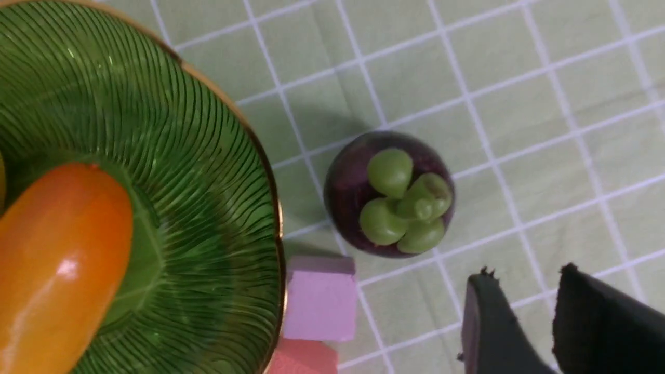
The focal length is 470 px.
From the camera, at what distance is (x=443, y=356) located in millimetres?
266

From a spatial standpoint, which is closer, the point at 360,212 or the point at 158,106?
the point at 360,212

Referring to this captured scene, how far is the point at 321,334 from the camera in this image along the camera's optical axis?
0.233 m

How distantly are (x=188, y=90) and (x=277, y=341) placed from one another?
131mm

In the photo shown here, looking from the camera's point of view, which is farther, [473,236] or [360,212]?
[473,236]

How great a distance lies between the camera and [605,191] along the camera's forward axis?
0.849 ft

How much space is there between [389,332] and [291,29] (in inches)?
7.04

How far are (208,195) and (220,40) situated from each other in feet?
0.285

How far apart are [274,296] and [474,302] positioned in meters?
0.154

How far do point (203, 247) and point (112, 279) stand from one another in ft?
0.203

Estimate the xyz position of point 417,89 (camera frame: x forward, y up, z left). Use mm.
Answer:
(261, 59, -41)

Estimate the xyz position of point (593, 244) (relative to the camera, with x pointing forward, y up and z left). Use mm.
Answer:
(260, -27, -137)

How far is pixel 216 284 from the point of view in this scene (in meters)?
0.265

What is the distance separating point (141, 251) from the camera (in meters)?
0.269

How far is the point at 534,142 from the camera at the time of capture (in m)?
0.260

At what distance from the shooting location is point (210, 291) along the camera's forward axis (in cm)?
26.6

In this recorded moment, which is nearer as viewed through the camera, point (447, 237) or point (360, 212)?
point (360, 212)

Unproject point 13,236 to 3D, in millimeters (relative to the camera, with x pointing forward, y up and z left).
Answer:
(190, -16, 132)

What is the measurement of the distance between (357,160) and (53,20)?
6.32 inches

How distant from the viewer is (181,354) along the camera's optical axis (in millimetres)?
266

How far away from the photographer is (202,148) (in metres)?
0.254
